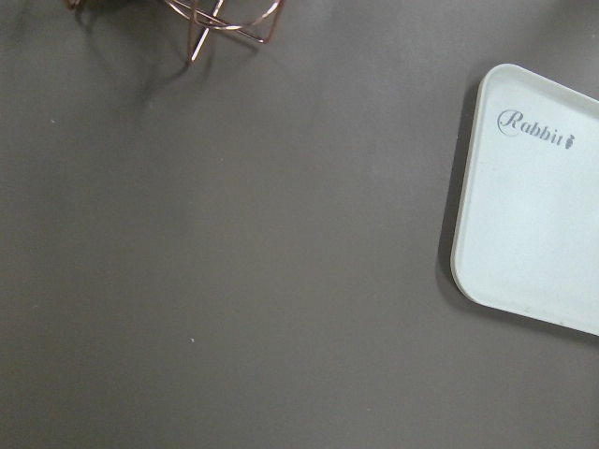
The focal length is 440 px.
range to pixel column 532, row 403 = 14.3 inches
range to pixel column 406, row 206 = 14.1 inches
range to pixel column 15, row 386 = 10.4 inches
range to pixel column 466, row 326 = 14.1 inches
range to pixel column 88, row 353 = 10.9 inches
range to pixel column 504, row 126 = 15.5 inches
